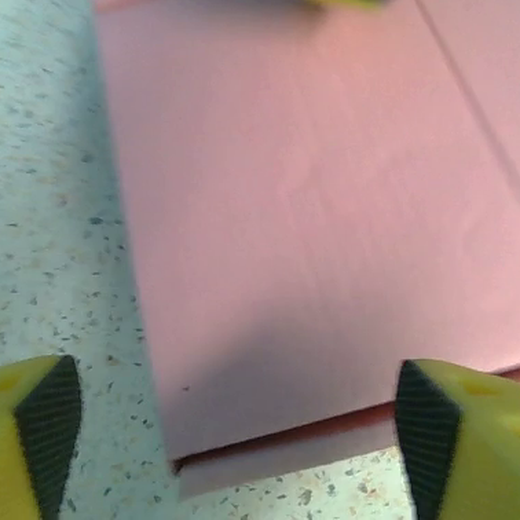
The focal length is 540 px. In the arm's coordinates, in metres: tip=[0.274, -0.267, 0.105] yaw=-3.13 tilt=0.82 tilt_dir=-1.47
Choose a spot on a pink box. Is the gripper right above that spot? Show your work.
Pink box: pixel (362, 190)
Spot straight below the gripper: (254, 385)
Gap right in the picture ≈ 0.030 m
Gap up in the picture ≈ 0.050 m
Picture right, in the arm's axes = (cos(yaw), sin(yaw)) = (cos(-3.13), sin(-3.13)) = (-1.000, -0.012)
Picture up, in the arm's axes = (-sin(yaw), cos(yaw)) = (0.012, -1.000)
Move = gap right × picture right + gap up × picture up = 0.030 × (-1.000, -0.012) + 0.050 × (0.012, -1.000) = (-0.029, -0.050) m
Target = tip + move = (0.274, -0.267) + (-0.029, -0.050) = (0.245, -0.317) m
Distance to move = √((-0.029)² + (-0.050)²) = 0.058 m
Lined up (within 0.02 m)? 0.058 ≥ 0.02, so no
